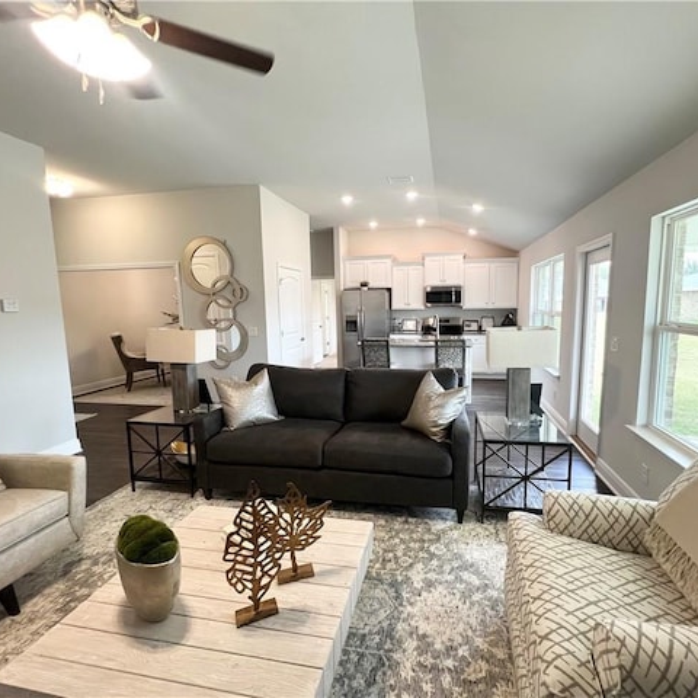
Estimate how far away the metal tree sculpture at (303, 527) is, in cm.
140.0
